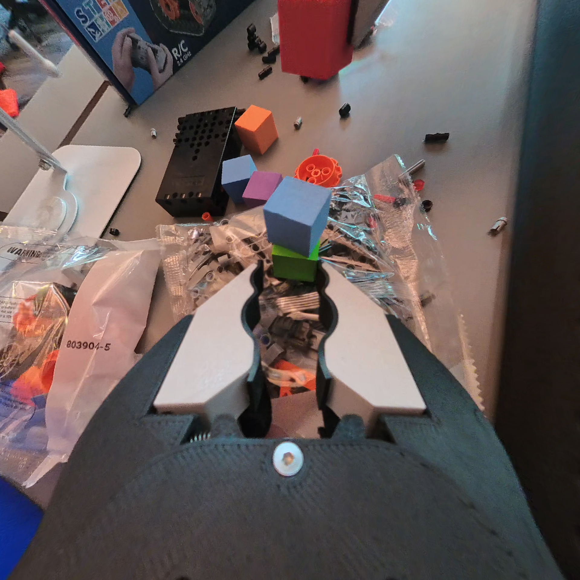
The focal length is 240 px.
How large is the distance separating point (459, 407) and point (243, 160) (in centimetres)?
21.3

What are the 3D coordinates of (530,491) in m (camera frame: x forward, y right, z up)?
(0.105, 0.104, -0.087)

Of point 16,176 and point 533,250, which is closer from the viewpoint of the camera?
point 533,250

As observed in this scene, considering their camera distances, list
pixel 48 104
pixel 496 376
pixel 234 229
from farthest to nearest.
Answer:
1. pixel 48 104
2. pixel 234 229
3. pixel 496 376

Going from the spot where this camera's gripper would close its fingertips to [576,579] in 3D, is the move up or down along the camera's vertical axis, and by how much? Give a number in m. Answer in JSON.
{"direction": "down", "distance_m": 0.125}

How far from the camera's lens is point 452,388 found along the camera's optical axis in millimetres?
67

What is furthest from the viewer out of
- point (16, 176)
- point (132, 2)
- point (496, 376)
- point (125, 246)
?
point (16, 176)

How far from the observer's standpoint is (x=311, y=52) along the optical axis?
0.10 metres

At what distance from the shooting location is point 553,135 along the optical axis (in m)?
0.15

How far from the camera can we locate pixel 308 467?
48 mm

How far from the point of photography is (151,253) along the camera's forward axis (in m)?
0.20

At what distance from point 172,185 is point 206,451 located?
22.6 centimetres

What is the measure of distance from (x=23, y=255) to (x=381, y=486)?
0.34 meters

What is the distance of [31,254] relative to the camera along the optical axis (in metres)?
0.23

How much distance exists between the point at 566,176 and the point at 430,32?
20.2 cm

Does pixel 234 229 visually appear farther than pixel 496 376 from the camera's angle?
Yes

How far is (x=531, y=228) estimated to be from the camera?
0.473 ft

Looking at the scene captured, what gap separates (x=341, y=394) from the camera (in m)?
0.07

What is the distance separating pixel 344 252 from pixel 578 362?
0.12 m

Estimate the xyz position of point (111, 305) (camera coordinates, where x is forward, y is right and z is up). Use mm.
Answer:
(179, -131, -11)

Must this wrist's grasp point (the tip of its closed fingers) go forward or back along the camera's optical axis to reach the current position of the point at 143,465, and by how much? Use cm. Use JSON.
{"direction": "back", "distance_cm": 10.0}

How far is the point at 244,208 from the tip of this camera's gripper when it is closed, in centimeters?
9.7

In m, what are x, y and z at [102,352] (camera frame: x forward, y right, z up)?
(0.169, -0.130, -0.043)

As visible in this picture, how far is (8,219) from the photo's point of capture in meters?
0.30

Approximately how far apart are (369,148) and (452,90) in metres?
0.08

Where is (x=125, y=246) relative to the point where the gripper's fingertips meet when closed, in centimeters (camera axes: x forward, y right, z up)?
(4.5, -13.3, 2.0)
